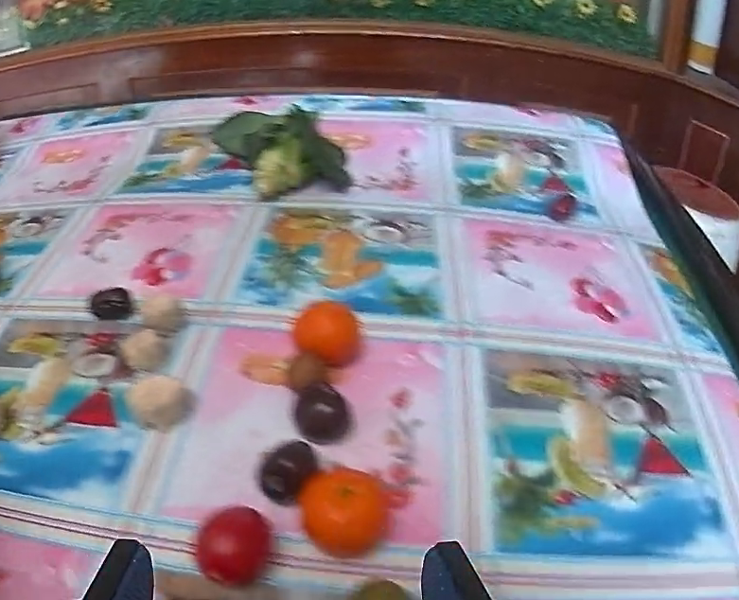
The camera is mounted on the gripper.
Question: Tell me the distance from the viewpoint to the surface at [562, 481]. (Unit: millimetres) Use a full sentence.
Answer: The surface at [562, 481] is at a depth of 250 millimetres.

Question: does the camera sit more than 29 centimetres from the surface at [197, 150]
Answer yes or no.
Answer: Yes

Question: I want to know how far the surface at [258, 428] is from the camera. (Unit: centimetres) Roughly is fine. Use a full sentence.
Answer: The estimated depth of the surface at [258, 428] from the camera is 27 centimetres.

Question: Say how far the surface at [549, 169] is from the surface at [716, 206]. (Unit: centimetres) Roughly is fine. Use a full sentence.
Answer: The distance of the surface at [549, 169] from the surface at [716, 206] is about 84 centimetres.

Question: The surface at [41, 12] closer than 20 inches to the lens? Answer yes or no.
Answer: No

